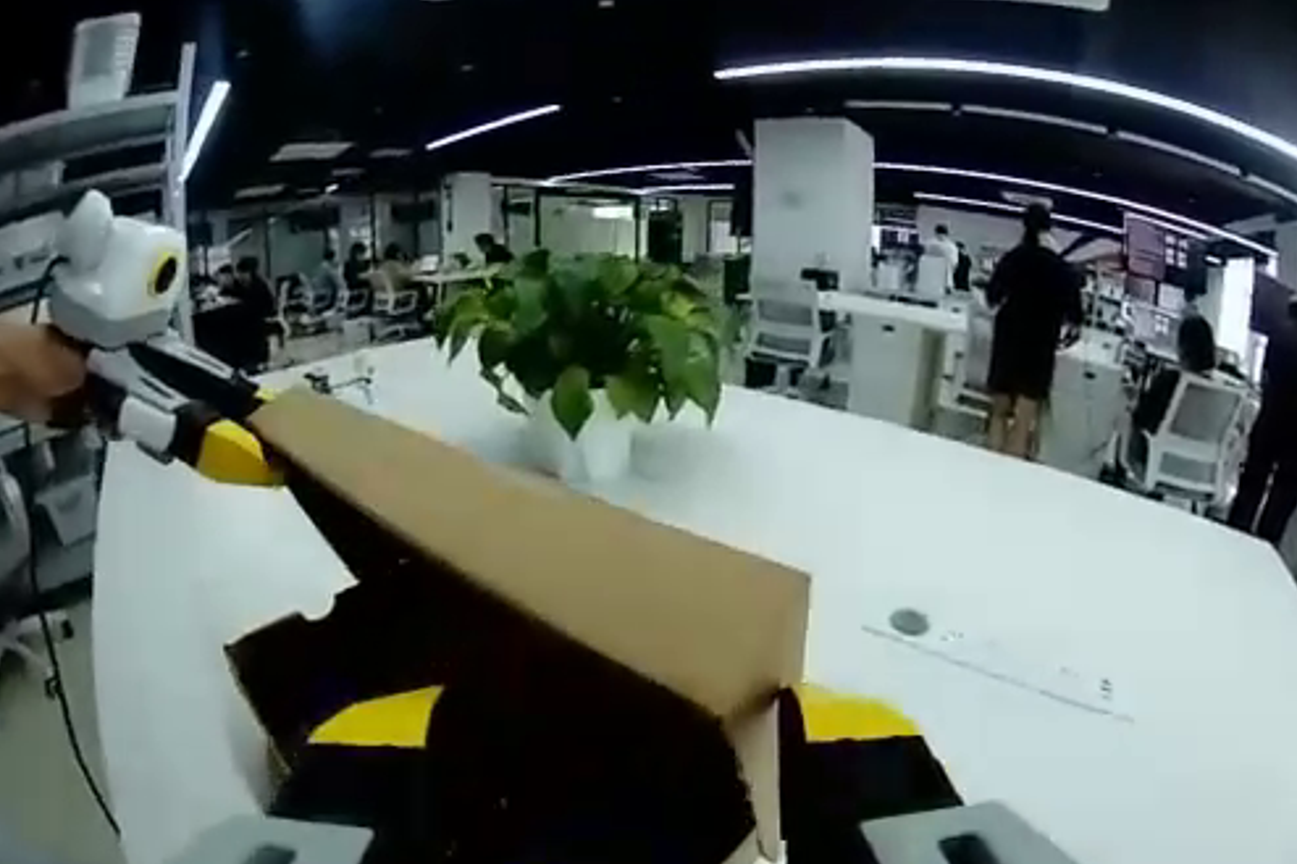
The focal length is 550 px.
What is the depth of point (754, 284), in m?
3.272
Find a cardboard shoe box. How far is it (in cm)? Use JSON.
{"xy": [576, 621], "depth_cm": 12.1}
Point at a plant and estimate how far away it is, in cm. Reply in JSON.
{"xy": [584, 324], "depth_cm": 61.4}
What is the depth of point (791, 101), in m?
4.509
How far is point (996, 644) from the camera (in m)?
0.387
